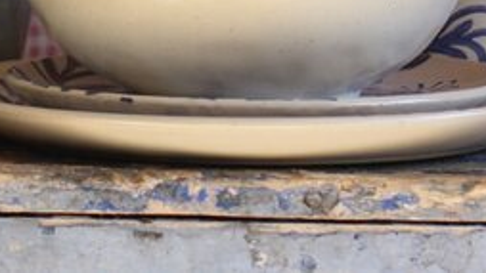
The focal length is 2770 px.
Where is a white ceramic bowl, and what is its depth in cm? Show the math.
Location: (243, 8)
Edge pixels: (37, 12), (454, 4)
Size in the image = sqrt((454 - 37)^2 + (12 - 4)^2) = 417 px
True size: about 17.1 cm
Depth = focal length * true size / size in the image = 2770 * 17.1 / 417 = 113.6 cm
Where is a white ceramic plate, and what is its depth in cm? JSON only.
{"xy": [255, 130], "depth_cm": 110.8}
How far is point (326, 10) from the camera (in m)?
1.124
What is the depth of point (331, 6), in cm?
112.4
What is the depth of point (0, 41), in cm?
128.6
